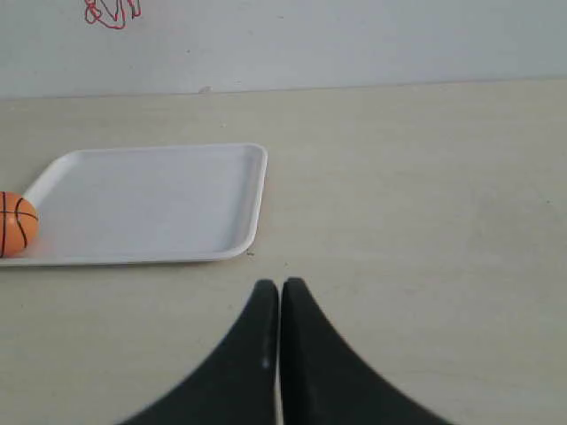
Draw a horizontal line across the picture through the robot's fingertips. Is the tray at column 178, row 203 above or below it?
The tray at column 178, row 203 appears above the robot's fingertips in the picture.

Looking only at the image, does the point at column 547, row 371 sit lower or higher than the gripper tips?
The point at column 547, row 371 is lower in the image.

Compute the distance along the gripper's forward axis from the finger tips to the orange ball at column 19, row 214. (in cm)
26 cm forward.

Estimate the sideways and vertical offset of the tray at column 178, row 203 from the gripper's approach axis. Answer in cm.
Aligning the claw with the tray at column 178, row 203 in the tool frame takes 10 cm left and 10 cm down.

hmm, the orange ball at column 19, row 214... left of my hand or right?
Should be left.

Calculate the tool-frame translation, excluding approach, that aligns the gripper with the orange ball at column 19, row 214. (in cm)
The gripper should go 23 cm left and 8 cm down.

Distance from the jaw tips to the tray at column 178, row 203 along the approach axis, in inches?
About 13 in, forward only.

